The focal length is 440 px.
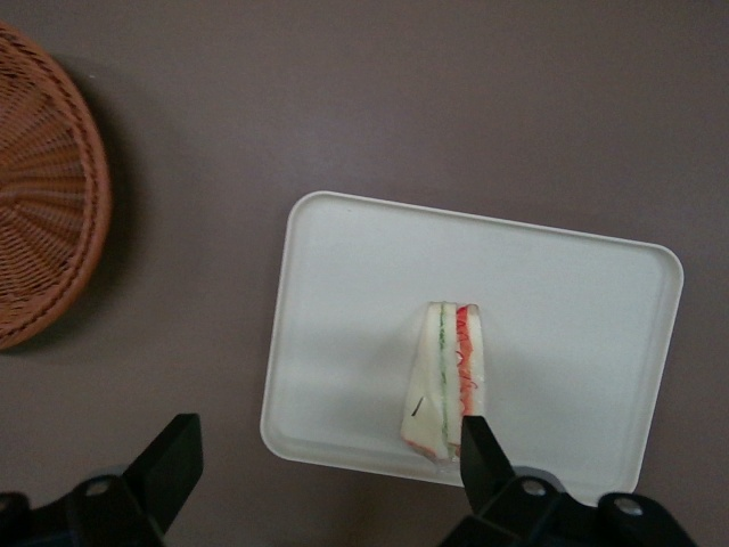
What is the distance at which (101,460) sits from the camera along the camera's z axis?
17.72 inches

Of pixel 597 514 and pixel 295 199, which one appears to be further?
pixel 295 199

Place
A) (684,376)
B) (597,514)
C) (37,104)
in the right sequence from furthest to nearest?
(684,376)
(37,104)
(597,514)

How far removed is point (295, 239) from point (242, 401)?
0.172 meters

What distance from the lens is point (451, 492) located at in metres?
0.449

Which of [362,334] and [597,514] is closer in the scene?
[597,514]

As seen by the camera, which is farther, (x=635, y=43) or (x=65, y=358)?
(x=65, y=358)

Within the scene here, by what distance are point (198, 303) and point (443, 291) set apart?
0.240 meters

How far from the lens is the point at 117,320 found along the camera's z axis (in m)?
0.436

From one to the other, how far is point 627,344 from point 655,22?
302 millimetres

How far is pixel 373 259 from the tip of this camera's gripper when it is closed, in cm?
27.3

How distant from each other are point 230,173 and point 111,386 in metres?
0.246

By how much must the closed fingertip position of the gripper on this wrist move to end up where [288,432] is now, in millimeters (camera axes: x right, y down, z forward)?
(-67, 101, 280)

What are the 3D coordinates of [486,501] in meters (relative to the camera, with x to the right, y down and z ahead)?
(0.031, 0.059, 0.116)

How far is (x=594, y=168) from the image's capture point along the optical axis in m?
0.417

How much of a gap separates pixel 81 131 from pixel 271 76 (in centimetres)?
16.9

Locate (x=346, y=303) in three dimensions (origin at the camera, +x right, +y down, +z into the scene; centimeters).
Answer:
(-2.0, 2.3, 43.1)

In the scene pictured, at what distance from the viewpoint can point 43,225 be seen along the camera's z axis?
412 mm

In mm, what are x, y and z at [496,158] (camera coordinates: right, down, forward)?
(122, -114, 418)

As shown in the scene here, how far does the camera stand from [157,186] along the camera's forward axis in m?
0.423

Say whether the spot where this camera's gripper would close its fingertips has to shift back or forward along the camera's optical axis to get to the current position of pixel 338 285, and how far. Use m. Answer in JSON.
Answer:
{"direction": "forward", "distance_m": 0.266}

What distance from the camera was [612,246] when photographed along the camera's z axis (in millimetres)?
422

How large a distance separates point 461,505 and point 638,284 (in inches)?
11.09

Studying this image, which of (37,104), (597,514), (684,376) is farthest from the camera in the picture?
(684,376)

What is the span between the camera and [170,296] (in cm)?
43.3

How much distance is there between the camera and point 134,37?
411 mm

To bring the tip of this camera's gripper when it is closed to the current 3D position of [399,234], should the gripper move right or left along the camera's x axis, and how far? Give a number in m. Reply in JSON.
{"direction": "right", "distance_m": 0.042}
